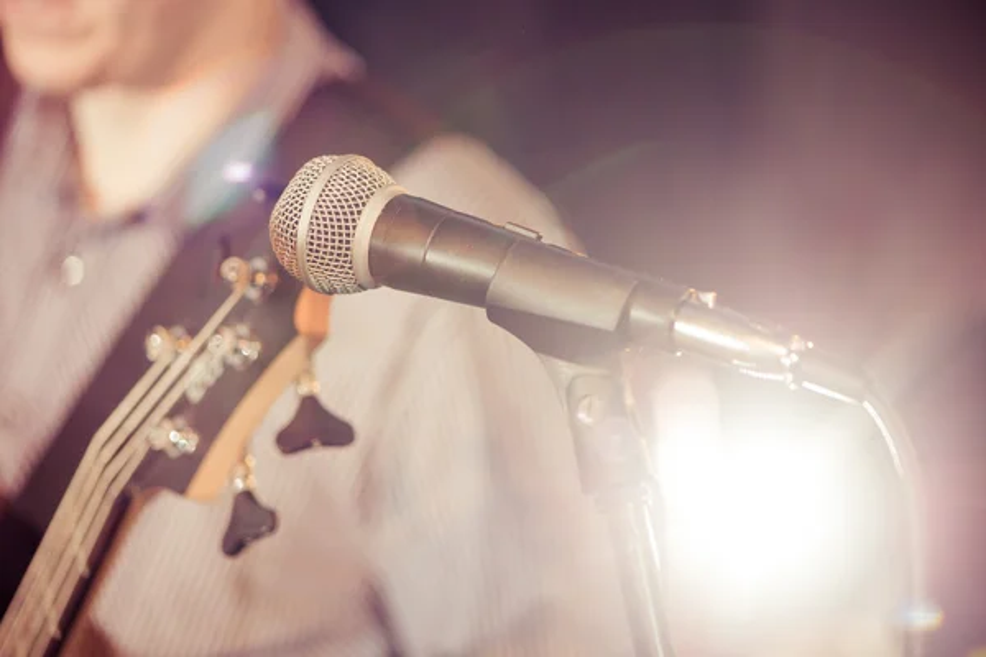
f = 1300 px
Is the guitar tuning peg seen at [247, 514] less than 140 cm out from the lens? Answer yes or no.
yes
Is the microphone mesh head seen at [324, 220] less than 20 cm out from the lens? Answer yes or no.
no
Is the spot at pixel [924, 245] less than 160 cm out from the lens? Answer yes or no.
yes
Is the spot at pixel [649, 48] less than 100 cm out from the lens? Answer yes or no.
yes
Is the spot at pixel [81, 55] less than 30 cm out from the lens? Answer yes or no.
no
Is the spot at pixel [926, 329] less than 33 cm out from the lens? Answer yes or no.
no
